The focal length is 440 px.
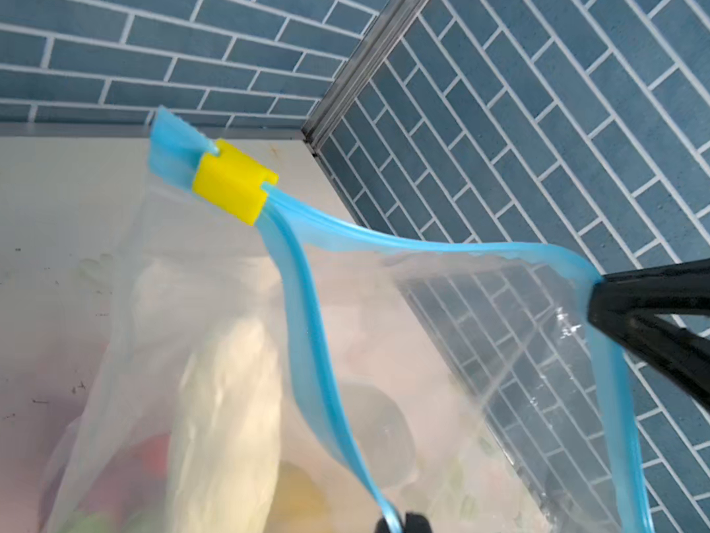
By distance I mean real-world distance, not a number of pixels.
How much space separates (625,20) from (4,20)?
63.8 cm

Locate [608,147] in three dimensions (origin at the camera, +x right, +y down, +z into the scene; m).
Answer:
(0.334, -0.145, 0.554)

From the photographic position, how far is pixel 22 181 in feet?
1.49

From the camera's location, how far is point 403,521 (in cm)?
8.8

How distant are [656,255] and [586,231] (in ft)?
0.30

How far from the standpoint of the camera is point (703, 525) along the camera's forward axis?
576 millimetres

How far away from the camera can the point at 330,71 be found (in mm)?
729

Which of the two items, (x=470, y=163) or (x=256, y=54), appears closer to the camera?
(x=256, y=54)

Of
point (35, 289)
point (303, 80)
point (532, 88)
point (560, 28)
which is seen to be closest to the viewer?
point (35, 289)

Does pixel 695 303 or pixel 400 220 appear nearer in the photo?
pixel 695 303

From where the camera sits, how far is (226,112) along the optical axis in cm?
67.7

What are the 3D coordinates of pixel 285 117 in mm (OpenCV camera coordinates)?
(-113, -231, 768)

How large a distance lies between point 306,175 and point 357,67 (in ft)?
0.62

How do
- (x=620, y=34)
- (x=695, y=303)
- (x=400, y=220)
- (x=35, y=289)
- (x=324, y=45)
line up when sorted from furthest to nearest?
(x=400, y=220) → (x=324, y=45) → (x=620, y=34) → (x=35, y=289) → (x=695, y=303)

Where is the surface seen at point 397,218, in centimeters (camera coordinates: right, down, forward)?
(7.8, -7.6, 78.1)

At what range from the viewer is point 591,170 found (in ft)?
1.88

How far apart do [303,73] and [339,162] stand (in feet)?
0.57

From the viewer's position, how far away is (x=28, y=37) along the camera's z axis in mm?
440

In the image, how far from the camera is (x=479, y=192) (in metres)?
0.68

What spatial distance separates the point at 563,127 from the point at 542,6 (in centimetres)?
14.9

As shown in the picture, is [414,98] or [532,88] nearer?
[532,88]

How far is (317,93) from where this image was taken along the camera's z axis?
76.2 cm

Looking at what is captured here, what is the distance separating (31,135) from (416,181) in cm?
49.7
